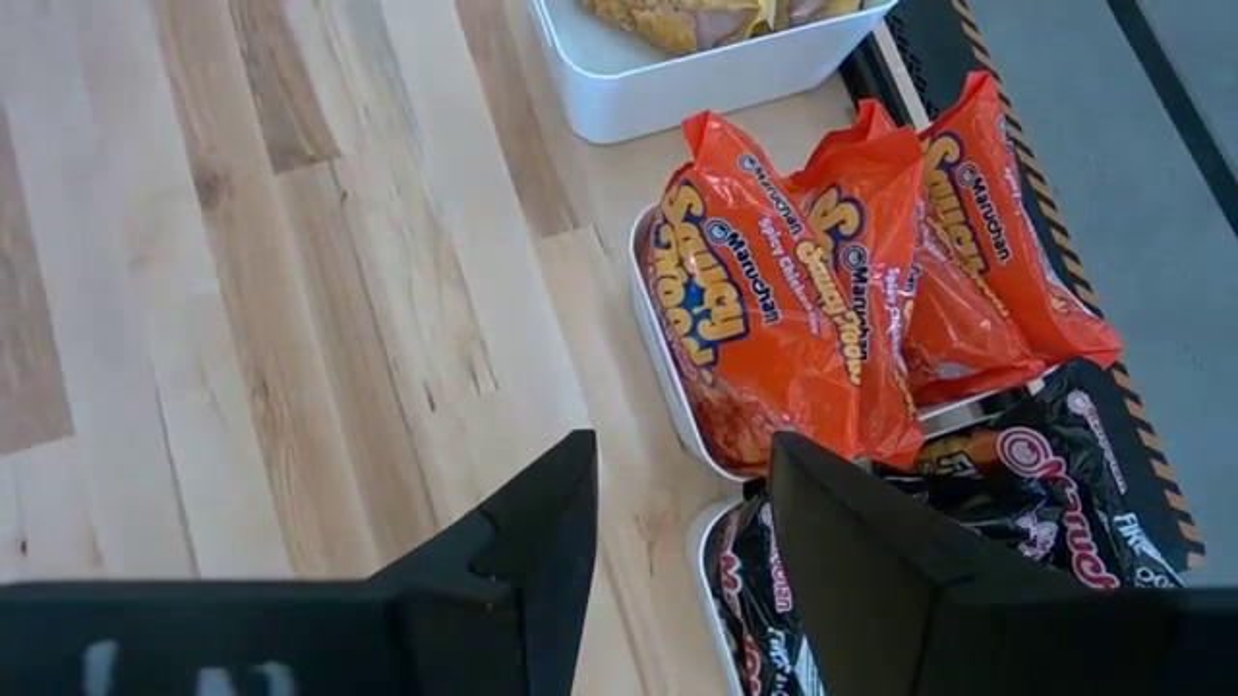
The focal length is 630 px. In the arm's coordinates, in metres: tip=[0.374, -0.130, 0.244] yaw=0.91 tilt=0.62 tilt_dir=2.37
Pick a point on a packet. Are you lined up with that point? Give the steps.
Packet: pixel (970, 151)
Spot straight below the gripper: (607, 495)
Gap right in the image ≈ 0.159 m
Gap up in the image ≈ 0.154 m
Image right, in the arm's axes = (cos(yaw), sin(yaw)) = (cos(0.91), sin(0.91)) = (0.614, 0.790)
Image up, in the arm's axes = (-sin(yaw), cos(yaw)) = (-0.790, 0.614)
Move = gap right × image right + gap up × image up = 0.159 × (0.614, 0.790) + 0.154 × (-0.790, 0.614) = (-0.024, 0.220) m
New position = tip + move = (0.374, -0.130) + (-0.024, 0.220) = (0.350, 0.090) m
Length of the move = √((-0.024)² + 0.220²) = 0.221 m
Lined up (within 0.02 m)? 0.221 ≥ 0.02, so no
